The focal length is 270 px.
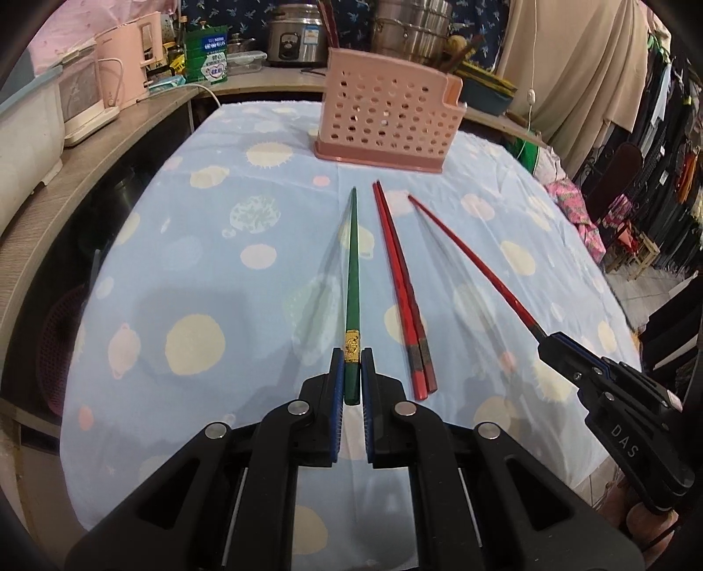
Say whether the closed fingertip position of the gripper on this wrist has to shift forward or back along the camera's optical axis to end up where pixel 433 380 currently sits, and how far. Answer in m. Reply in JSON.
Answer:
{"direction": "forward", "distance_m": 0.040}

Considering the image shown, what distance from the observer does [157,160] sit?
19.56 inches

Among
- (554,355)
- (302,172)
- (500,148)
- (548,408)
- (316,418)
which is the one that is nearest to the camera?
(316,418)

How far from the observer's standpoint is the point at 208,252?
205 millimetres

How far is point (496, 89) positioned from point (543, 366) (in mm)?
837

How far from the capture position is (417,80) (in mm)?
238

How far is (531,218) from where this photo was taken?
1.073 ft

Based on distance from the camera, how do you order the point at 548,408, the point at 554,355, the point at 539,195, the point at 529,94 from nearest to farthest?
the point at 554,355, the point at 548,408, the point at 539,195, the point at 529,94

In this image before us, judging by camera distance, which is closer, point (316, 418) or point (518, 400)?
point (316, 418)

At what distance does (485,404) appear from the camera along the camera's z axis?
0.17m

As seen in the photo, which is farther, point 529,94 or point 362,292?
point 529,94

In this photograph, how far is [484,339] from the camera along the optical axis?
19.9 centimetres

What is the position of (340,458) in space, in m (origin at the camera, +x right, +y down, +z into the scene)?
(-0.007, 0.102, 0.135)

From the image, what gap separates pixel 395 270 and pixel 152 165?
664 millimetres

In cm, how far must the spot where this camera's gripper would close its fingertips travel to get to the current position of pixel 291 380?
5.4

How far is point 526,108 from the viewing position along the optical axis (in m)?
0.90

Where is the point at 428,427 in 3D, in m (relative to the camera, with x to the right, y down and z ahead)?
(0.022, 0.042, 0.069)

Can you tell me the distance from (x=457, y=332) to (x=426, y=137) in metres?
0.26

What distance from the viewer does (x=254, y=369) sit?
0.16m

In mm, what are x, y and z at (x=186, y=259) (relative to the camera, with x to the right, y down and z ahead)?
(-140, -22, 197)

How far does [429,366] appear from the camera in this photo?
176mm

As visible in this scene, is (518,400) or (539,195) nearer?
(518,400)

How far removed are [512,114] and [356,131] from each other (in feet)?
2.92

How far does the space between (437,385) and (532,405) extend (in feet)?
0.30

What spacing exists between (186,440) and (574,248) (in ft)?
1.70

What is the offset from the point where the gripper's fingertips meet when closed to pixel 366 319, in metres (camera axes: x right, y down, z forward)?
(0.010, -0.010, 0.064)

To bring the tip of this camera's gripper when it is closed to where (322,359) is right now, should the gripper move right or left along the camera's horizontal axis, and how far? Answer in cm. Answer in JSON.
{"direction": "left", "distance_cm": 1.9}
